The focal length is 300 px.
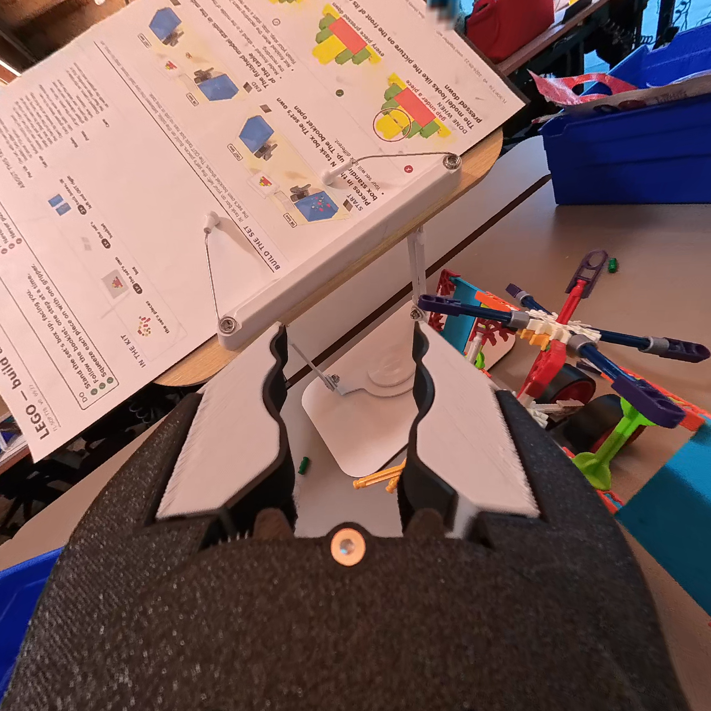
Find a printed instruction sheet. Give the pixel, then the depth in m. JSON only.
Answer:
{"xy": [200, 146], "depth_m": 0.239}

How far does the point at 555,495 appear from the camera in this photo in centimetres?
6.3

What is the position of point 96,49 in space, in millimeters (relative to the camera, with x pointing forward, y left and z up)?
(251, 218, 258)

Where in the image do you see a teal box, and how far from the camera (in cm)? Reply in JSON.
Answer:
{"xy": [669, 511], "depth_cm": 12.3}

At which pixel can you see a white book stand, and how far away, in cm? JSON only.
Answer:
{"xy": [338, 265], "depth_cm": 21.1}

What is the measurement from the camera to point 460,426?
0.079 meters

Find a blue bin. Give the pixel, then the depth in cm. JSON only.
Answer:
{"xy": [631, 153], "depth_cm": 34.8}

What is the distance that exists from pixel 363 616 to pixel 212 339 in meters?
0.207

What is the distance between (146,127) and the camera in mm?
241

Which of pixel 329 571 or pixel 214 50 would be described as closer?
pixel 329 571

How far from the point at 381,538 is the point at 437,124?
0.294m

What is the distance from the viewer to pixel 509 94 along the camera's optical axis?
0.244 m

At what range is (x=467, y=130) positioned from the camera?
0.240 meters

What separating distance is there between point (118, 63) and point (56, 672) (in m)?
0.388

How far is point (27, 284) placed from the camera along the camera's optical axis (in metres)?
0.223

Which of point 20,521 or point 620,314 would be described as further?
point 20,521

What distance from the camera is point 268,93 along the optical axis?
0.803ft

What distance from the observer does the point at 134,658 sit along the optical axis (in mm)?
40

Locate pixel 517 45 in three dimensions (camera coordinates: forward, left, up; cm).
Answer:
(183.5, -99.5, 190.8)

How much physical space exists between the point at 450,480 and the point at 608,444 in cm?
13.5

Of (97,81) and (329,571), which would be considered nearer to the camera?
(329,571)

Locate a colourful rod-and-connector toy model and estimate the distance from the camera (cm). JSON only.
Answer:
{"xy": [554, 338], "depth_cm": 15.0}
